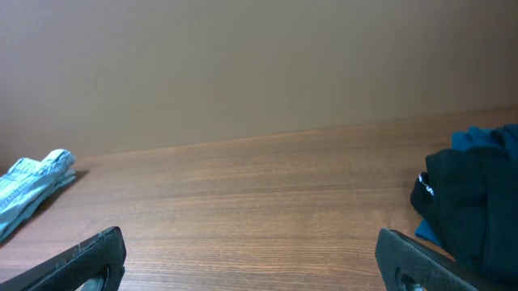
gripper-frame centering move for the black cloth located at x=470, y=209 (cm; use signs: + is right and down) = [23, 11]
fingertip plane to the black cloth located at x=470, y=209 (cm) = 16
